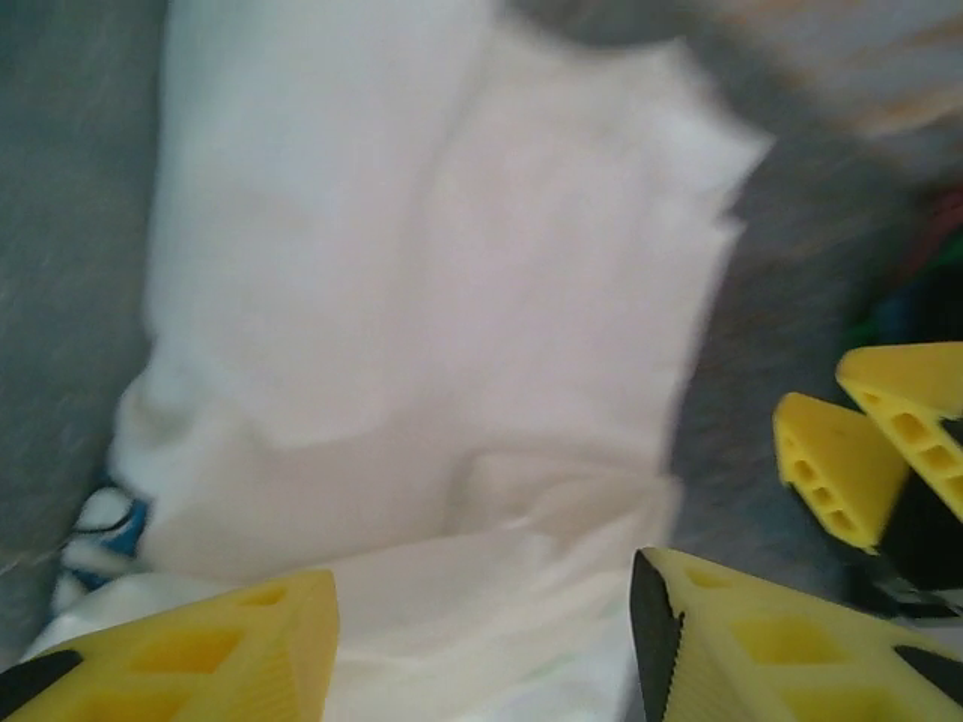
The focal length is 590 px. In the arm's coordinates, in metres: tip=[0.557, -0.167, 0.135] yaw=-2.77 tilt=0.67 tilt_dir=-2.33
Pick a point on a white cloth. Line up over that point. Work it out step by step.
White cloth: pixel (443, 233)
Going straight down, the gripper lands at: (262, 414)
Gap right in the picture ~ 0.073 m
Gap up in the picture ~ 0.057 m
Picture right, in the arm's axes = (cos(yaw), sin(yaw)) = (cos(-2.77), sin(-2.77)) = (-0.932, -0.363)
Picture up, in the arm's axes = (-sin(yaw), cos(yaw)) = (0.363, -0.932)
Move = gap right * picture right + gap up * picture up = 0.073 * (-0.932, -0.363) + 0.057 * (0.363, -0.932) = (-0.047, -0.080) m
Target = tip + move = (0.557, -0.167) + (-0.047, -0.080) = (0.510, -0.247) m
Distance to move = sqrt((-0.047)**2 + (-0.080)**2) = 0.093 m
Lined up before moving (within 0.02 m)? 0.093 >= 0.02, so no
